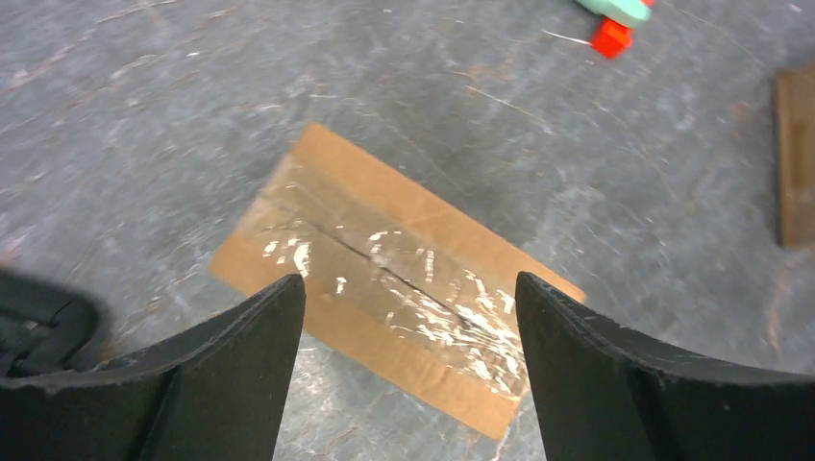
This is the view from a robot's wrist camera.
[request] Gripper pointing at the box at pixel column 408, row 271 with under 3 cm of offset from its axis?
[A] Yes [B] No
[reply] B
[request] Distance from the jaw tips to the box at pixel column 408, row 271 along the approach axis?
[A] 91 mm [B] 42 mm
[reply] B
